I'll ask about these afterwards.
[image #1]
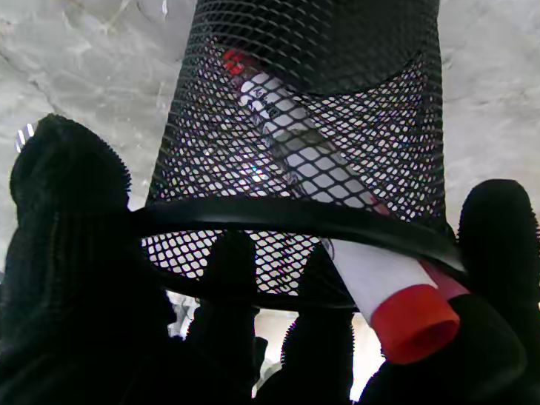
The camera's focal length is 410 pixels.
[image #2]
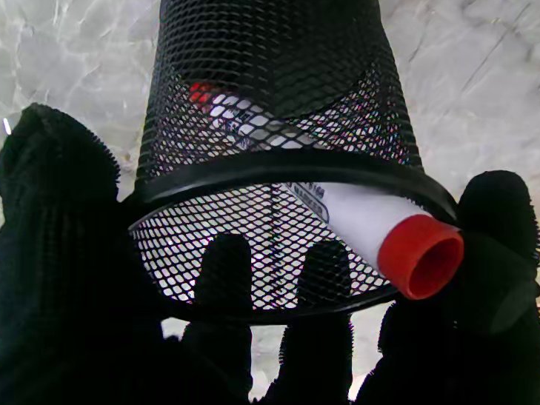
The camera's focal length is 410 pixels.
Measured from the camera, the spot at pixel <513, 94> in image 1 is 16.6 centimeters away.
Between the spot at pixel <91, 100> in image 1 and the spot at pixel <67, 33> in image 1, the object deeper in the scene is the spot at pixel <91, 100> in image 1.
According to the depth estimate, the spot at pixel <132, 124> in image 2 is 19.8 centimeters from the camera.
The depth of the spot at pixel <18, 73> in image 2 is 17.3 centimeters.
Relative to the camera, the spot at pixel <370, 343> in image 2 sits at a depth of 57.0 centimeters.
